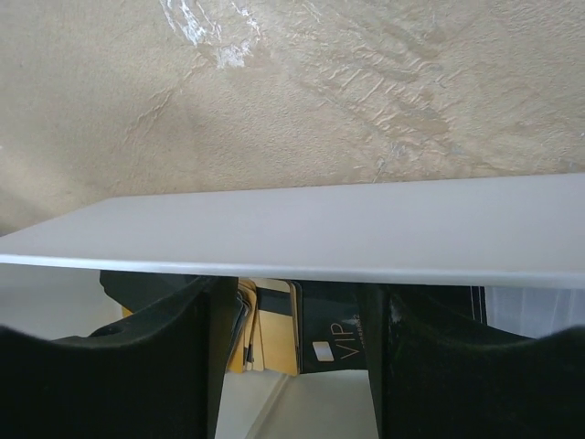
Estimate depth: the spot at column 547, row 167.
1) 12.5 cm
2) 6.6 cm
1) 12.5 cm
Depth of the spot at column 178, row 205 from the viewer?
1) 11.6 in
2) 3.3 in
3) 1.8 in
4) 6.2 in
4) 6.2 in
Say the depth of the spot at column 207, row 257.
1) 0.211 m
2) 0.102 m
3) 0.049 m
2) 0.102 m
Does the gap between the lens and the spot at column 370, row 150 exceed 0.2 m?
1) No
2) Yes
1) No
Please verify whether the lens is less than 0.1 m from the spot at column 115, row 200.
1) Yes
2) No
2) No
